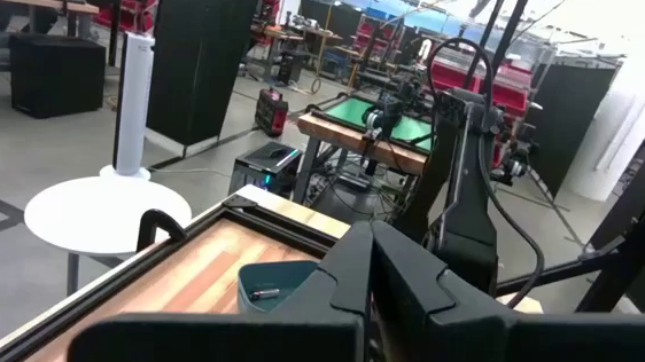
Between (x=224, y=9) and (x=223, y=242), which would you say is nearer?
(x=223, y=242)

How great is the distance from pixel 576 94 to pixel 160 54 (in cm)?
464.5

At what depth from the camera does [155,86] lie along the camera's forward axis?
3173mm

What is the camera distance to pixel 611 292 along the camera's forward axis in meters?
0.611

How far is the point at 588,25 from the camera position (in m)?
4.606

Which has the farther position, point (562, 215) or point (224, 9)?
point (562, 215)

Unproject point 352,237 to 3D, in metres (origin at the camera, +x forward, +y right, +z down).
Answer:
(0.092, 0.008, 0.014)

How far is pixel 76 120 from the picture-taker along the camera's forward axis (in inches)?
125.77

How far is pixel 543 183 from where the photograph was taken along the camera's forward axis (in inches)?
197.64

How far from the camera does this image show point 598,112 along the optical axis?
14.547 ft

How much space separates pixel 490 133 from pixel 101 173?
8.749 feet

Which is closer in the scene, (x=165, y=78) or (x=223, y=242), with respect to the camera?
(x=223, y=242)

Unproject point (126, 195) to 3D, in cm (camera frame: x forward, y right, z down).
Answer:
(115.2, -59.3, 4.3)

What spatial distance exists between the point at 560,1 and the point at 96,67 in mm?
5360

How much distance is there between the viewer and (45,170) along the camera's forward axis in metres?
2.401

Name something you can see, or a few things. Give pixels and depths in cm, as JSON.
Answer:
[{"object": "teal bin", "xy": [277, 284], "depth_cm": 63.9}]

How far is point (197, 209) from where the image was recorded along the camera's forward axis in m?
2.504

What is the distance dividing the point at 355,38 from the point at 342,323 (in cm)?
581.7
